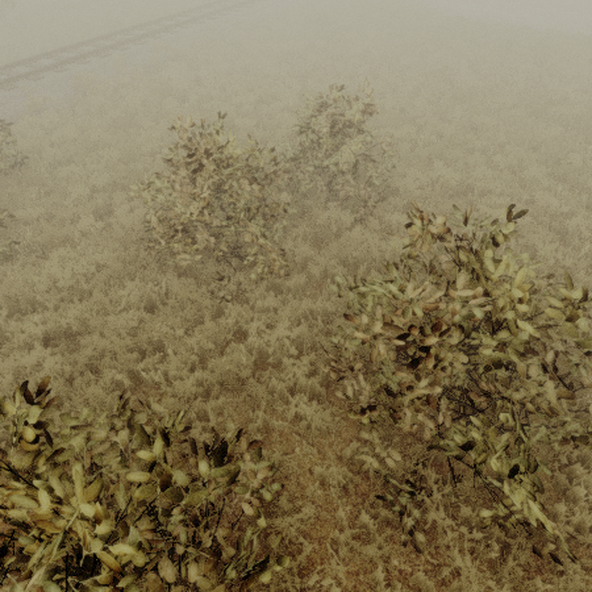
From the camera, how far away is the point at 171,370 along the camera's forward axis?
6019 mm

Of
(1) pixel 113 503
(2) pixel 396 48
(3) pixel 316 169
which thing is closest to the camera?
(1) pixel 113 503

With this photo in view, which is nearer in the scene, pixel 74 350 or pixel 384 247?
pixel 74 350

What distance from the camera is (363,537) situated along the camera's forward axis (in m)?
4.75

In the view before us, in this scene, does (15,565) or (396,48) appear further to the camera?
(396,48)

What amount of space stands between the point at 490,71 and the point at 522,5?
49.7ft

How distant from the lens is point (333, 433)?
18.0 ft

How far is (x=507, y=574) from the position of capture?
414 centimetres

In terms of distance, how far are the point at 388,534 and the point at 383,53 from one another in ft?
55.7

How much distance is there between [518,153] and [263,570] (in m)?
10.3

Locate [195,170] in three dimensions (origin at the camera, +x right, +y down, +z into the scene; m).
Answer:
(-1.35, -1.69, 5.49)

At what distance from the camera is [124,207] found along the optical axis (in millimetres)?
8661

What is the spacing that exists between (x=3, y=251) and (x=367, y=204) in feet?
22.6

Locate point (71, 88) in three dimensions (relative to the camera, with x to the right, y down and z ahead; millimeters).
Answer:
(-7616, -7059, 13681)

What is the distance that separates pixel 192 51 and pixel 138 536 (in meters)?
18.0

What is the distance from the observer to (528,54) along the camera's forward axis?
51.1ft

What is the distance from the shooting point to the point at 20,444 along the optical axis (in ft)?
8.75

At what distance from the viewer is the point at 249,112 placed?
12.3 m

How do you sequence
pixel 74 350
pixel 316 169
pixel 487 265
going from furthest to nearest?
pixel 316 169 → pixel 74 350 → pixel 487 265

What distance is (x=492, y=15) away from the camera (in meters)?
22.1

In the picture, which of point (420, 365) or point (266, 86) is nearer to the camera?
point (420, 365)

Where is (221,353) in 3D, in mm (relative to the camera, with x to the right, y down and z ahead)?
(-1140, 844, 6493)

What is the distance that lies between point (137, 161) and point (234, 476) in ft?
31.7
